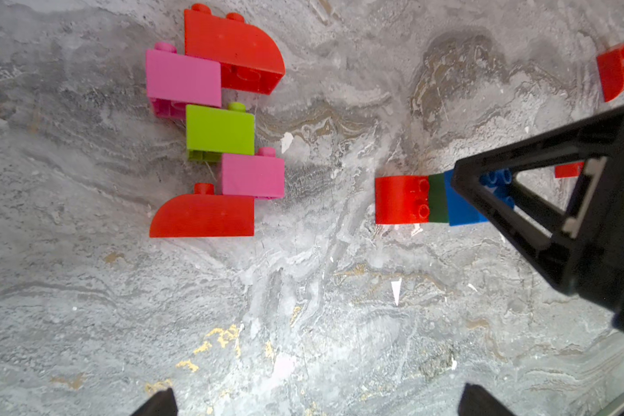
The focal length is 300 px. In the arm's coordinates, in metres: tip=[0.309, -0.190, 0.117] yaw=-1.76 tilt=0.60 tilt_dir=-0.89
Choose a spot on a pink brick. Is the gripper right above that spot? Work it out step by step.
Pink brick: pixel (184, 80)
Going straight down, the gripper lands at: (254, 314)
Offset right in the image ≈ -0.039 m
Offset up in the image ≈ 0.118 m
Image right, in the arm's axes = (cos(yaw), sin(yaw)) = (cos(-1.76), sin(-1.76)) = (-0.188, -0.982)
Image up, in the arm's axes = (-sin(yaw), cos(yaw)) = (0.982, -0.188)
Move = offset right × image right + offset up × image up = -0.039 × (-0.188, -0.982) + 0.118 × (0.982, -0.188) = (0.123, 0.016) m
Goal = tip + move = (0.309, -0.190) + (0.123, 0.016) = (0.432, -0.174) m
Length of the move = √(0.123² + 0.016²) = 0.124 m
Lined up (within 0.02 m)? 0.124 ≥ 0.02, so no
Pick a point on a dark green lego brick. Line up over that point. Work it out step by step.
Dark green lego brick: pixel (438, 217)
Going straight down, the gripper lands at: (254, 314)
Offset right in the image ≈ 0.120 m
Offset up in the image ≈ 0.058 m
Image right, in the arm's axes = (cos(yaw), sin(yaw)) = (cos(-1.76), sin(-1.76)) = (-0.188, -0.982)
Image up, in the arm's axes = (-sin(yaw), cos(yaw)) = (0.982, -0.188)
Move = offset right × image right + offset up × image up = 0.120 × (-0.188, -0.982) + 0.058 × (0.982, -0.188) = (0.034, -0.129) m
Goal = tip + move = (0.309, -0.190) + (0.034, -0.129) = (0.343, -0.319) m
Length of the move = √(0.034² + (-0.129)²) = 0.133 m
Already lined up (within 0.02 m)? 0.133 ≥ 0.02, so no
